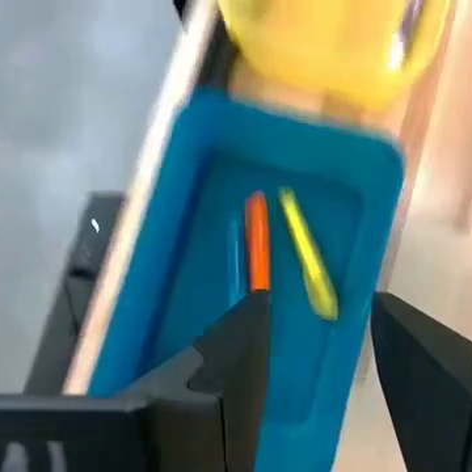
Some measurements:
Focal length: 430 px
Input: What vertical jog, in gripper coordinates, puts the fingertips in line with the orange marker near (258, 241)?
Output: down 4.1 cm
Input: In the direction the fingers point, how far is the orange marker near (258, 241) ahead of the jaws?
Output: 16.7 cm
